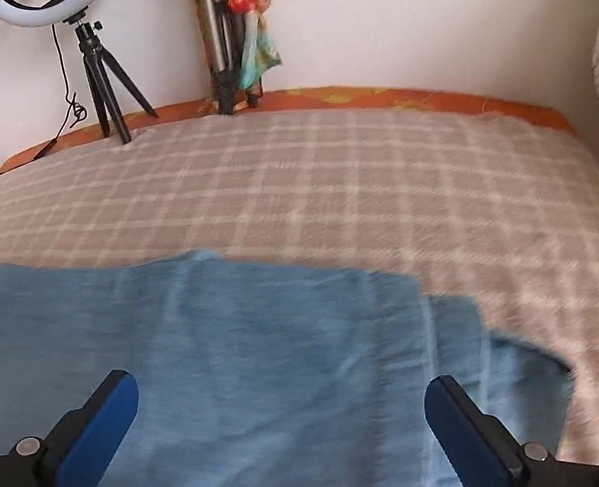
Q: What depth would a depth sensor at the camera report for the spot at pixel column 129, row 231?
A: In camera coordinates, the spot at pixel column 129, row 231 has a depth of 36 cm.
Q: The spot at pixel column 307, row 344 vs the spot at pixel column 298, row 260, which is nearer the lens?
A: Looking at the spot at pixel column 307, row 344 and the spot at pixel column 298, row 260, the camera sits closer to the spot at pixel column 307, row 344.
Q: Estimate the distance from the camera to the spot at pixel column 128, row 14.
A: The z-distance from the camera to the spot at pixel column 128, row 14 is 44 cm.
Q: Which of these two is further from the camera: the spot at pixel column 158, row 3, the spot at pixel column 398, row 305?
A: Comparing the spot at pixel column 398, row 305 and the spot at pixel column 158, row 3, the more distant object is the spot at pixel column 158, row 3.
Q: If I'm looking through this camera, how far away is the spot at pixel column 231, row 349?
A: Seen from the camera, the spot at pixel column 231, row 349 lies at a depth of 23 cm.
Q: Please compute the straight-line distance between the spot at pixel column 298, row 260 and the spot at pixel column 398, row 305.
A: The spot at pixel column 398, row 305 lies at a distance from the spot at pixel column 298, row 260 of about 11 cm.
